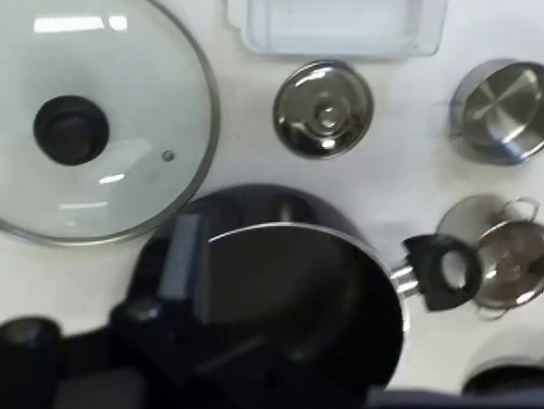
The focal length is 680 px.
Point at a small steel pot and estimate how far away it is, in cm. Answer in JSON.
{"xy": [515, 102], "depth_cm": 56.2}
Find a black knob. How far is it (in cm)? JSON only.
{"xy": [72, 132], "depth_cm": 51.7}
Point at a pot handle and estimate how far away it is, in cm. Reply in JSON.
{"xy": [429, 248], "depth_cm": 59.3}
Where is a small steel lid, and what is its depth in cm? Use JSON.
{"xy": [322, 109], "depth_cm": 58.1}
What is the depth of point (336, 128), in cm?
58.8
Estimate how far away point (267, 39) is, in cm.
55.5
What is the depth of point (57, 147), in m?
0.521
